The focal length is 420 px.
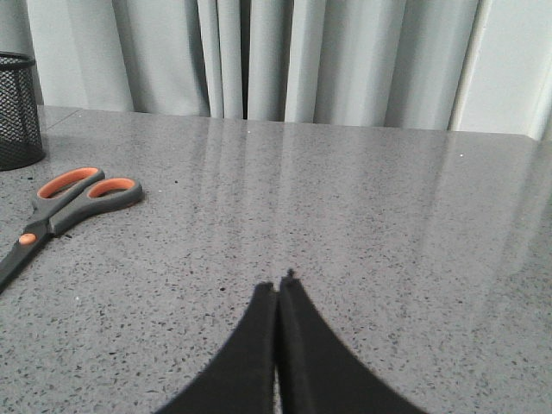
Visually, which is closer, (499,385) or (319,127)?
(499,385)

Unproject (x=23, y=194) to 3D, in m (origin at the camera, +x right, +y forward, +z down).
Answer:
(-0.217, 0.362, -0.003)

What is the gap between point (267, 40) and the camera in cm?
62.4

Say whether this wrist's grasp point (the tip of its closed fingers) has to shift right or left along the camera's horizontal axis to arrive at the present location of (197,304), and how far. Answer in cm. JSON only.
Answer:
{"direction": "left", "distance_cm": 4.9}

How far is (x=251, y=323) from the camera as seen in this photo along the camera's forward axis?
89mm

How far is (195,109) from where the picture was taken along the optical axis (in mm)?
682

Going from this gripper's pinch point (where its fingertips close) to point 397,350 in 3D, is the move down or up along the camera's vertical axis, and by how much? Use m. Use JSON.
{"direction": "down", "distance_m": 0.049}

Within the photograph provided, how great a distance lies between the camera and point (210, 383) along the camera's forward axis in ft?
0.226

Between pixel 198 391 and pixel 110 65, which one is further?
pixel 110 65

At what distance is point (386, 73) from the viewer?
650mm

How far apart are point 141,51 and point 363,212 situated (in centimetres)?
45.2

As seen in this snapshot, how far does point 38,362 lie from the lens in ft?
0.662

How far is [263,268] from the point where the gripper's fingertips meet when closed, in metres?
0.169

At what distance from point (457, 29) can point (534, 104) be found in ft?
0.552

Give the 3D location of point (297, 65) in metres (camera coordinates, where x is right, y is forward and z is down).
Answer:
(0.028, 0.634, -0.199)

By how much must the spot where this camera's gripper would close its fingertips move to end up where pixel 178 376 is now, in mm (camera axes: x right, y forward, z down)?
(-48, 83, 52)

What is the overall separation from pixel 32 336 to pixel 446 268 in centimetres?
25.9

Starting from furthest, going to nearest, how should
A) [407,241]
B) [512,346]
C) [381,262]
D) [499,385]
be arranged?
[407,241]
[381,262]
[512,346]
[499,385]

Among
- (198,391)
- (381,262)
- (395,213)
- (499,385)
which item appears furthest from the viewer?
(395,213)

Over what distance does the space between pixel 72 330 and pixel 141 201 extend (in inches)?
6.24

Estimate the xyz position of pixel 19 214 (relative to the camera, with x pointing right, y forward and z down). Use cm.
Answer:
(-20.1, 33.0, 1.3)

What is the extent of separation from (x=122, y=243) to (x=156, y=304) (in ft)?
0.250

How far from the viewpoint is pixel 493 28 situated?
61.2cm

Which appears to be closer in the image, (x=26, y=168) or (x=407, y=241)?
(x=407, y=241)

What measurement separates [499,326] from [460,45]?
500 millimetres

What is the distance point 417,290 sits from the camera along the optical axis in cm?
27.6

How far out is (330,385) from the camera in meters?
0.067
